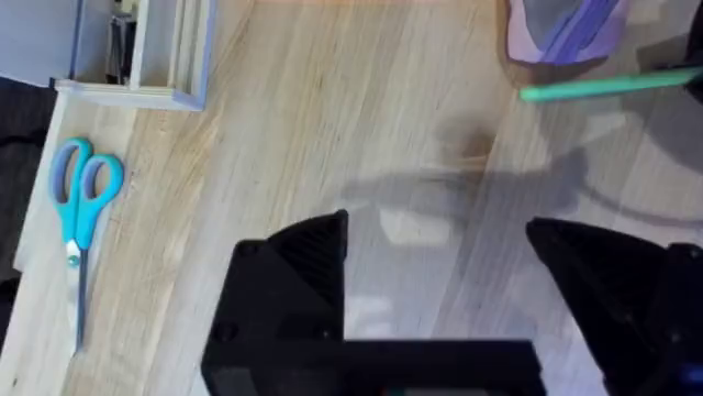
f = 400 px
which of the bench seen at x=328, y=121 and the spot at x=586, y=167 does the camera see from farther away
the bench seen at x=328, y=121
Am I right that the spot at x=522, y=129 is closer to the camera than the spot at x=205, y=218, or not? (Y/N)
Y
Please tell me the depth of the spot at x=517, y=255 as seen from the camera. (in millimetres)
approx. 292 mm
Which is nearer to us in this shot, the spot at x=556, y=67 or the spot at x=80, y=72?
the spot at x=556, y=67
